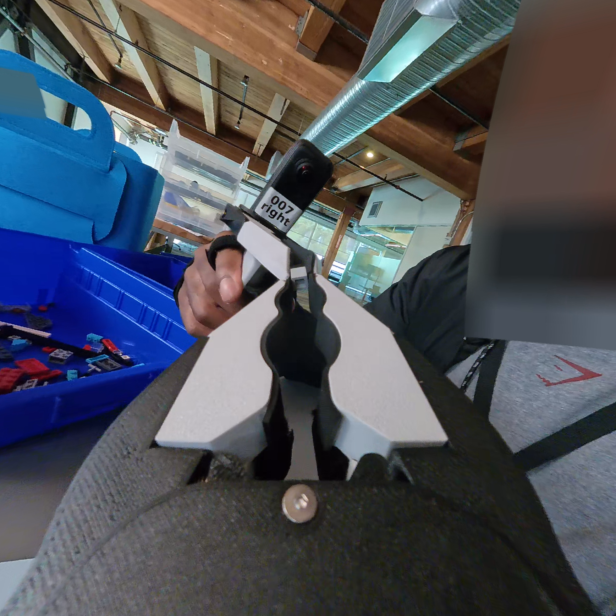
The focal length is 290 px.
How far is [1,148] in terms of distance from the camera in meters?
0.417

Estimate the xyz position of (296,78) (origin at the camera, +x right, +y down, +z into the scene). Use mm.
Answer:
(-126, -2634, 3343)

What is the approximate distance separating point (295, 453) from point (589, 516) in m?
0.243

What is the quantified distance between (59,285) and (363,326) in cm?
50.6

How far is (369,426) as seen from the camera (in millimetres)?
67

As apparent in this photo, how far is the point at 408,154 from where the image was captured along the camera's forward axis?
3957 mm

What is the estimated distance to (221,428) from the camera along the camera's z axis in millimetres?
66

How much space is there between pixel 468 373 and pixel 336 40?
4.308 meters

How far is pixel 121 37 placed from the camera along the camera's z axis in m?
3.919

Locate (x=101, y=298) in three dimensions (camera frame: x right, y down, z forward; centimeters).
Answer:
(-28.5, -1.0, 38.8)

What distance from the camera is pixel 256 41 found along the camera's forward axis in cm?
313.9

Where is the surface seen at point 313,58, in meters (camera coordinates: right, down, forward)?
(0.061, -2.789, 3.255)

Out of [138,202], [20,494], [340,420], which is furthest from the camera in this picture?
[138,202]

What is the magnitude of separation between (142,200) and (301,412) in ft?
1.532

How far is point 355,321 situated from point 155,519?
76 mm

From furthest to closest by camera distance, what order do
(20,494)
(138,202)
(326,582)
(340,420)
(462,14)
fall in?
(462,14) > (138,202) > (20,494) > (340,420) > (326,582)

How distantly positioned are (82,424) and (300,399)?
278 mm

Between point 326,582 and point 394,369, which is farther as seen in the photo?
point 394,369

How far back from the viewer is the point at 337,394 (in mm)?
75

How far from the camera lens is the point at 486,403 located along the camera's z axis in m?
0.297

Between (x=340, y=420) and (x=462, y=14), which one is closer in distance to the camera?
(x=340, y=420)

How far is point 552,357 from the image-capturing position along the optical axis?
0.271 metres
